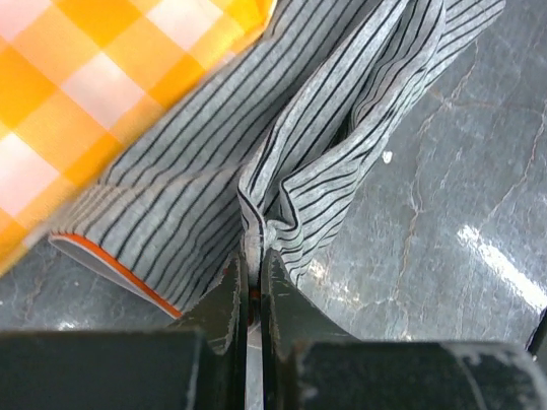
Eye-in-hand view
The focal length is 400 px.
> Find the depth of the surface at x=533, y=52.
27.1 cm
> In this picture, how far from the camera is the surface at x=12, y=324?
15.6 cm
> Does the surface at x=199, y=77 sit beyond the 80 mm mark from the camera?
yep
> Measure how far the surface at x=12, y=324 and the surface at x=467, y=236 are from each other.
23.9 cm
